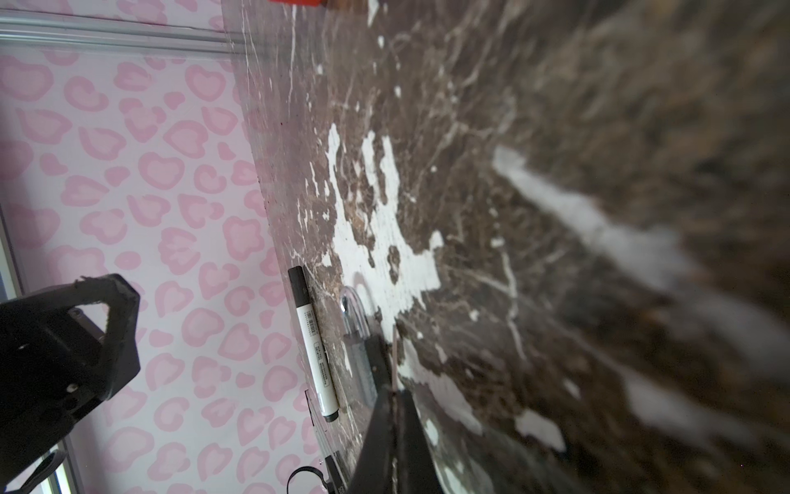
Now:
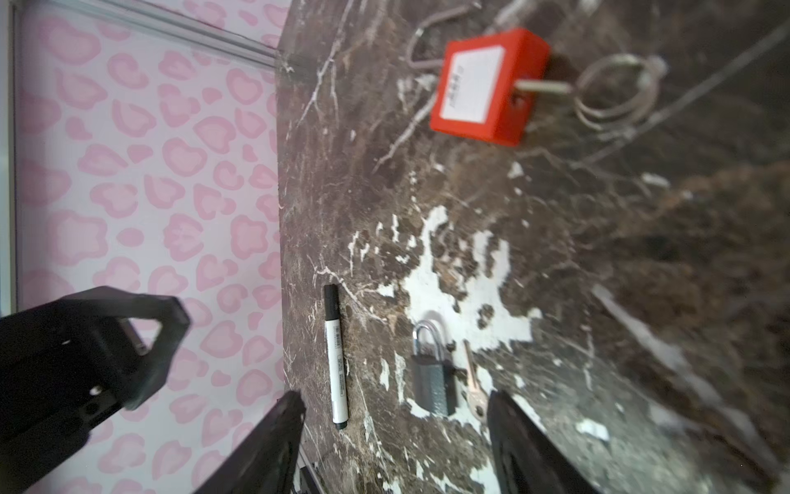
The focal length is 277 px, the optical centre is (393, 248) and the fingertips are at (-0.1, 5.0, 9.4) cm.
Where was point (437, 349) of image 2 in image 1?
[359, 323]
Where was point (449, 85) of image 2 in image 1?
out of view
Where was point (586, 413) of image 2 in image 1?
[524, 398]
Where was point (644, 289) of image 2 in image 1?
[575, 114]
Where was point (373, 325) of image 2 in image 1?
[328, 304]
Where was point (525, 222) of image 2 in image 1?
[397, 88]
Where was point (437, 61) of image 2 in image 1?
out of view
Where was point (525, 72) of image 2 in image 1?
out of view
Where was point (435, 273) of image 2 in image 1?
[348, 221]
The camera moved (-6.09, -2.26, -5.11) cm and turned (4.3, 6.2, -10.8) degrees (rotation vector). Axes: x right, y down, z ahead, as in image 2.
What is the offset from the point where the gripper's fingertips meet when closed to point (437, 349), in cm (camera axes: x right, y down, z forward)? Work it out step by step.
In image 1: (359, 323)
Lens distortion: small
Corrected for the turn = (359, 323) rotated by (-4.3, -6.2, 10.8) degrees = (311, 337)
Shift in x = 311 − 437 = -126 px
Pixels from centre = 311 − 393 = -82 px
Depth = (focal length × move right − pixels from centre × move ahead) ÷ shift = (277 × (-6.09) − (-82) × (-5.11)) ÷ (-126) = (-1686.93 − 419.02) ÷ (-126) = -2105.95 ÷ (-126) = 16.7 cm
Right of the camera ≈ 2.7 cm
Down from the camera ≈ 5.7 cm
From the fingertips = (right, down, depth) − fingertips = (2.7, 5.7, 16.7) − (-0.1, 5.0, 9.4) = (2.8, 0.7, 7.3) cm
If I closed now, would that point be between the fingertips? no
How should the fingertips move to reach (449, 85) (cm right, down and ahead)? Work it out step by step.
In image 1: out of view, so can't triangulate
Depth by eye ≈ 13.8 cm
Right of the camera ≈ 2.8 cm
Down from the camera ≈ -7.6 cm
From the fingertips = (right, down, depth) − fingertips = (2.8, -7.6, 13.8) − (-0.1, 5.0, 9.4) = (2.9, -12.6, 4.4) cm
If I closed now, would that point be between the fingertips? no
